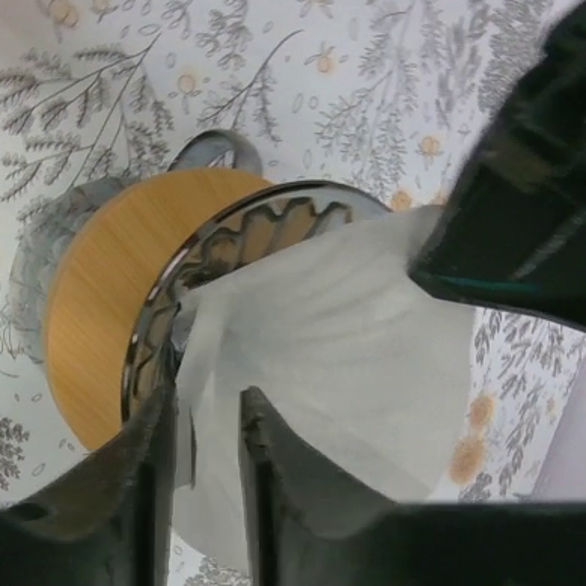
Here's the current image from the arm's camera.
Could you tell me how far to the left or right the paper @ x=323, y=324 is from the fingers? The lateral shift required before the jaws line up with the paper @ x=323, y=324 is 3.3 centimetres to the right.
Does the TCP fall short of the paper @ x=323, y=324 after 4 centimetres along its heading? no
